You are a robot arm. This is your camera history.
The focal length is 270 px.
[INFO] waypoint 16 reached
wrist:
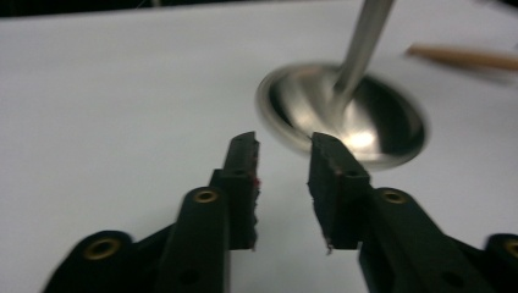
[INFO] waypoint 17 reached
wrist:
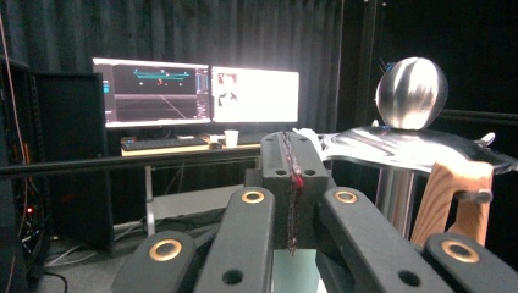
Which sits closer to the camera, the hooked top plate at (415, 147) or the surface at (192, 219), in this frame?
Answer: the hooked top plate at (415, 147)
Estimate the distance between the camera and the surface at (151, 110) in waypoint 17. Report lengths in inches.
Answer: 56.8 inches
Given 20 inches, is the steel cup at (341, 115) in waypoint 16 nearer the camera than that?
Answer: yes
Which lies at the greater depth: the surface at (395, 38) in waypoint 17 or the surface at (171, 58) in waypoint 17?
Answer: the surface at (171, 58) in waypoint 17
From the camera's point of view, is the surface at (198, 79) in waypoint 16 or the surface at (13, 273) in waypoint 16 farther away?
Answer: the surface at (198, 79) in waypoint 16
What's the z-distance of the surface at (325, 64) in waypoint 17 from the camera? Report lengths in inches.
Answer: 94.4 inches
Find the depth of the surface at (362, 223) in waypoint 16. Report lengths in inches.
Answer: 3.0 inches
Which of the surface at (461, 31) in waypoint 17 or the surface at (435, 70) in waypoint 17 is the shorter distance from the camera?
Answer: the surface at (435, 70) in waypoint 17
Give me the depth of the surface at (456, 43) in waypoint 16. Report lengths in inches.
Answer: 14.5 inches
